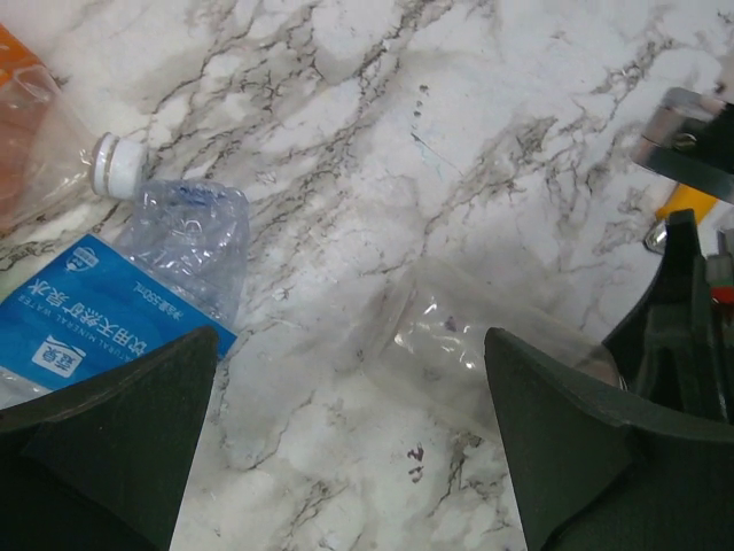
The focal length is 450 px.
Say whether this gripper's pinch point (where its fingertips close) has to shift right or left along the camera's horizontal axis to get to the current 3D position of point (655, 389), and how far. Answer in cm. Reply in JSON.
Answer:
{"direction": "right", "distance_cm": 9.7}

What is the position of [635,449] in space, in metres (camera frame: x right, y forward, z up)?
(0.039, 0.065, -0.024)

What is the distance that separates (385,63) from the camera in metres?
0.291

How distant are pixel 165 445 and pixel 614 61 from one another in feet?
1.284

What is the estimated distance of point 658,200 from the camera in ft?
1.095

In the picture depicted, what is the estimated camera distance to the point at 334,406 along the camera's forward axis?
253mm

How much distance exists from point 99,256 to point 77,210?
2.45 inches

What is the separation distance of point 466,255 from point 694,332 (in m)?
0.164

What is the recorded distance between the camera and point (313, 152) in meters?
0.270

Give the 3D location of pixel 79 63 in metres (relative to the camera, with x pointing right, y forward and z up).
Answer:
(-0.159, 0.243, 0.119)

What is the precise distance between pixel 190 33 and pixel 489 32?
0.199m

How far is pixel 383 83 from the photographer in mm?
288

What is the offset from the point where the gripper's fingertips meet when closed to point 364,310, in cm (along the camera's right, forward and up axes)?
(0.3, 11.6, 0.2)

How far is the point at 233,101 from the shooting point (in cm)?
26.2

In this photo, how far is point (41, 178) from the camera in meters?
0.230

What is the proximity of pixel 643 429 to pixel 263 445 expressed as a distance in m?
0.212

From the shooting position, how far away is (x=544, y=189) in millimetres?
309

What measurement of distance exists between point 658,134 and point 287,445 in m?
0.221

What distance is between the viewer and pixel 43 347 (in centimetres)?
18.0

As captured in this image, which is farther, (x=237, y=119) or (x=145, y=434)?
(x=237, y=119)

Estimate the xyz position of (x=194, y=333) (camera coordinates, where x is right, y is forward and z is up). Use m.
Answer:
(-0.053, 0.136, -0.016)

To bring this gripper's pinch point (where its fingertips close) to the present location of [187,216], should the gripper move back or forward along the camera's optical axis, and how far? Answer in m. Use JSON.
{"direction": "forward", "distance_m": 0.061}

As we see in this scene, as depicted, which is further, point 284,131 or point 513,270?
point 513,270

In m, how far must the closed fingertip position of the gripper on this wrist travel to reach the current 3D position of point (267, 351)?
0.113

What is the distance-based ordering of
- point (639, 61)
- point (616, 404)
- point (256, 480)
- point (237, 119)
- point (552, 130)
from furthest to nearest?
point (639, 61)
point (552, 130)
point (237, 119)
point (256, 480)
point (616, 404)

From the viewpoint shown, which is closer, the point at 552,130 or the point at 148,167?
the point at 148,167

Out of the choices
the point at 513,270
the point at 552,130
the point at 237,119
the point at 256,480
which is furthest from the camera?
the point at 552,130
